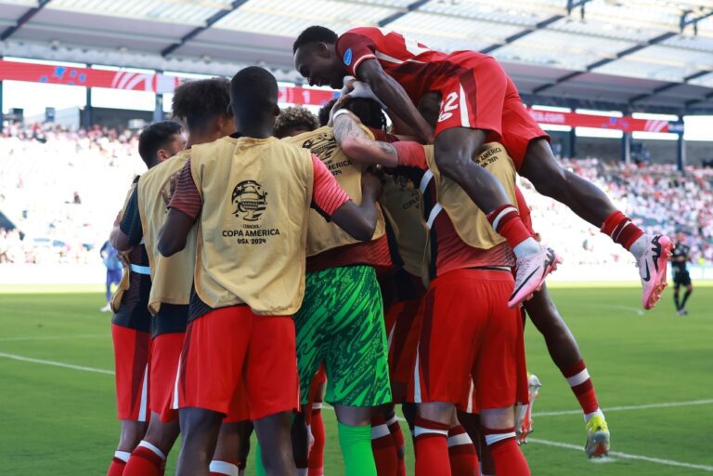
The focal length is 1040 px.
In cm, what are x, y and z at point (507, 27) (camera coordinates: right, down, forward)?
(592, -824, 4094)

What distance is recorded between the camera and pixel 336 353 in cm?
453

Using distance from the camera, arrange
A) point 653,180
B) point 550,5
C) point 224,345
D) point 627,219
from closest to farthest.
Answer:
point 224,345 → point 627,219 → point 550,5 → point 653,180

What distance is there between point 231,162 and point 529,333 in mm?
13302

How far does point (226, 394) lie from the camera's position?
4.05 meters

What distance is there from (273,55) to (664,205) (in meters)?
21.5

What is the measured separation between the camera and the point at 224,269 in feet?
13.5

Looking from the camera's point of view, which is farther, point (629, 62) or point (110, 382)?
point (629, 62)

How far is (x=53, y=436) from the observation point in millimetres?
7680

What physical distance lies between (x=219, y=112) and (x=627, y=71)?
45.6 meters

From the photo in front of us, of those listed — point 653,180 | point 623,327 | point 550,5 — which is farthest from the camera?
point 653,180

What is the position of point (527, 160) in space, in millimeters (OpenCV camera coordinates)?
(824, -373, 5023)

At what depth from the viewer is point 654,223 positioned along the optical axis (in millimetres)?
48219

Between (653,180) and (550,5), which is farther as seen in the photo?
(653,180)

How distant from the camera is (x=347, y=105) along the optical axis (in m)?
4.93

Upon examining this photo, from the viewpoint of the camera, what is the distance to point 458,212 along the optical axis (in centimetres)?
463

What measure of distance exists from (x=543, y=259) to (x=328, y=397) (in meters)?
1.09

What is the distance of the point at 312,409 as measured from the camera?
582cm

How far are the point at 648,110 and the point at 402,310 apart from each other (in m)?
51.9

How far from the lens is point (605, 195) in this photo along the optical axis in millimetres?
5211

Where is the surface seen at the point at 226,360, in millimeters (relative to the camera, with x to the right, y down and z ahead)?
(-509, 476, 4070)

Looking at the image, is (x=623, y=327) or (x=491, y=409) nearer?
(x=491, y=409)

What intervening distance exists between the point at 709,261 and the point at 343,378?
4458 centimetres
